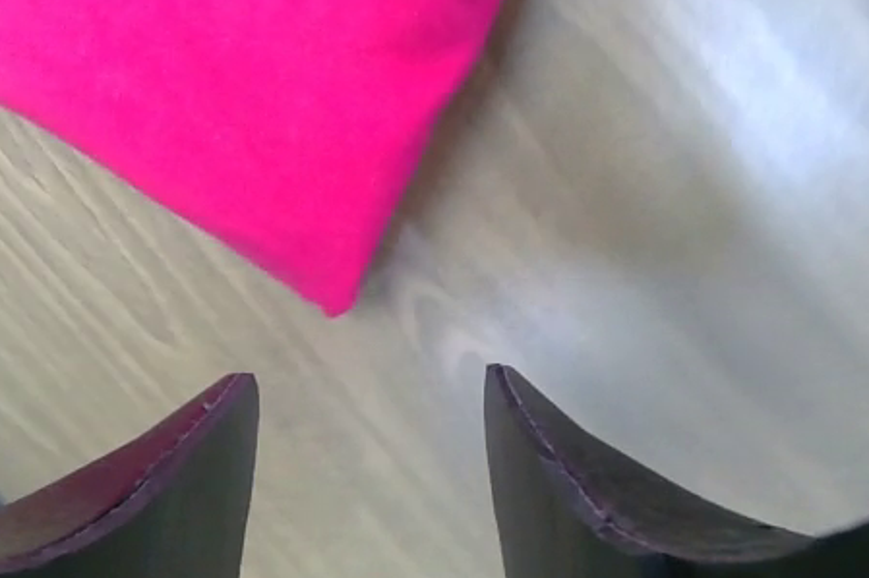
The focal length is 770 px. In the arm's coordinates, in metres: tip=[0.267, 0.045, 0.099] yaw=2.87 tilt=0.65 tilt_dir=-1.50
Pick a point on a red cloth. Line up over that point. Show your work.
Red cloth: pixel (242, 6)
Going straight down, the gripper lands at: (440, 283)
Error right in the image ≈ -0.048 m
Error up in the image ≈ 0.075 m
Image right, in the arm's axes = (cos(yaw), sin(yaw)) = (cos(2.87), sin(2.87)) = (-0.963, 0.268)
Image up, in the arm's axes = (-sin(yaw), cos(yaw)) = (-0.268, -0.963)
Move = error right * image right + error up * image up = -0.048 * (-0.963, 0.268) + 0.075 * (-0.268, -0.963) = (0.026, -0.085) m
Target = tip + move = (0.267, 0.045) + (0.026, -0.085) = (0.293, -0.040) m
Length of the move = sqrt(0.026^2 + (-0.085)^2) = 0.089 m
Lined up before the move (within 0.02 m)? 0.089 >= 0.02, so no
